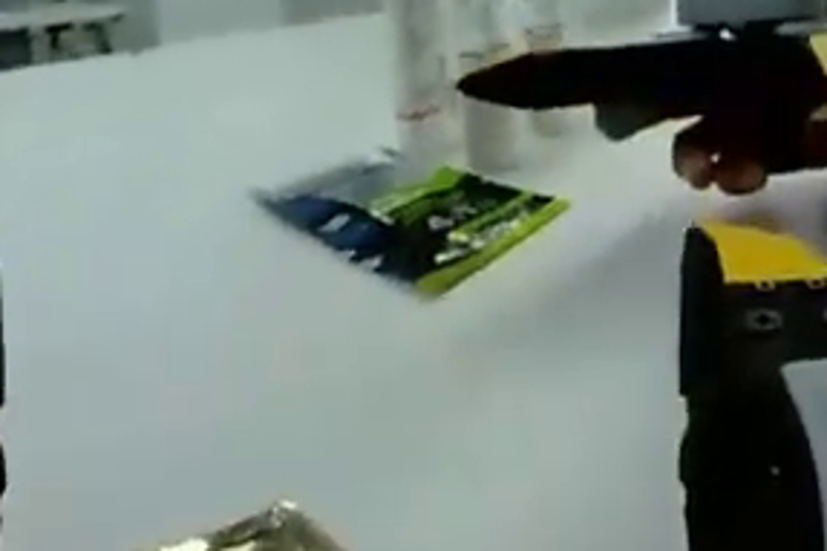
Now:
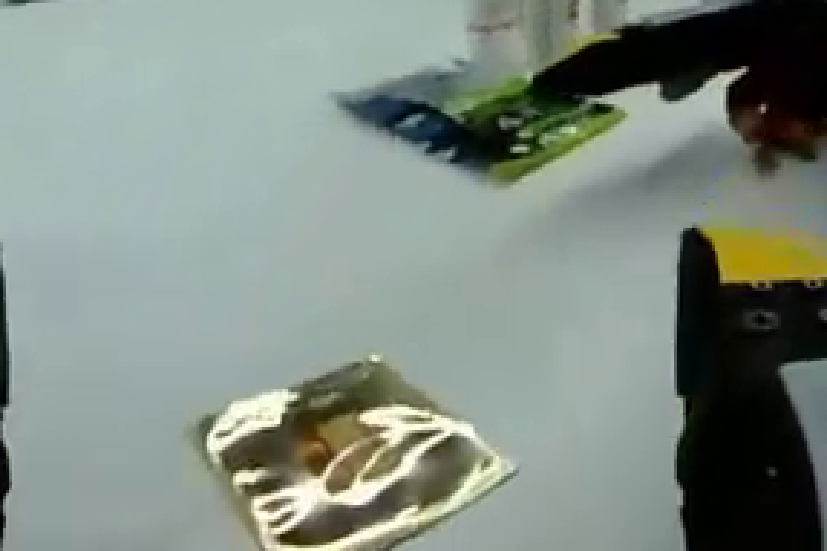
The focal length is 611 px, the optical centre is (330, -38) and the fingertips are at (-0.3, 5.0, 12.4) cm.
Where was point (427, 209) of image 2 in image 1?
[350, 323]
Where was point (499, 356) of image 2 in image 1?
[424, 497]
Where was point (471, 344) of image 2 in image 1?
[392, 477]
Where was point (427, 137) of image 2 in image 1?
[352, 243]
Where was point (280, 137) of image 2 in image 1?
[199, 239]
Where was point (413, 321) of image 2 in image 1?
[329, 453]
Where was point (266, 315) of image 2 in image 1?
[176, 453]
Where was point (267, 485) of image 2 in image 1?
out of view
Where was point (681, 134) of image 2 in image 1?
[628, 221]
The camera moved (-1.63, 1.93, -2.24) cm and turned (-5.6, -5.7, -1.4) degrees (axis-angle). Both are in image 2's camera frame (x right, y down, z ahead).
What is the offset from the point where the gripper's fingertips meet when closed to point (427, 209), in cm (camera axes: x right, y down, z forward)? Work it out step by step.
Same point in image 1: (350, 323)
Lens distortion: too large to triangulate
Depth by eye ≈ 25.8 cm
Right of the camera ≈ 4.4 cm
Down from the camera ≈ 11.1 cm
Offset = (right, down, depth) − fingertips = (4.4, 11.1, 25.8) − (-0.3, 5.0, 12.4) = (4.7, 6.1, 13.4) cm
Is that point where the fingertips would close? no
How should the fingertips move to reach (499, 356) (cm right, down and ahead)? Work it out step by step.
Same point in image 1: (424, 497)
Lens distortion: too large to triangulate
Depth by eye ≈ 15.6 cm
Right of the camera ≈ 5.3 cm
Down from the camera ≈ 12.2 cm
Offset = (right, down, depth) − fingertips = (5.3, 12.2, 15.6) − (-0.3, 5.0, 12.4) = (5.6, 7.2, 3.2) cm
Is that point where the fingertips would close? no
